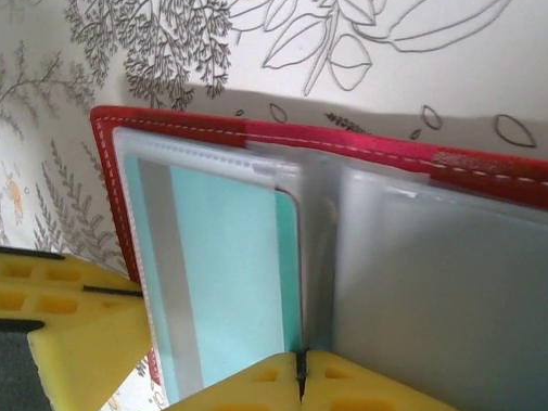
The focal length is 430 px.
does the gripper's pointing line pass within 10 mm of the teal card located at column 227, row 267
No.

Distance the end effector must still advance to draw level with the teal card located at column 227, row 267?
I'd say 1.4 cm.

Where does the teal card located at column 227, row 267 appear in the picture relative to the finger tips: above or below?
In the picture, the teal card located at column 227, row 267 is above the finger tips.

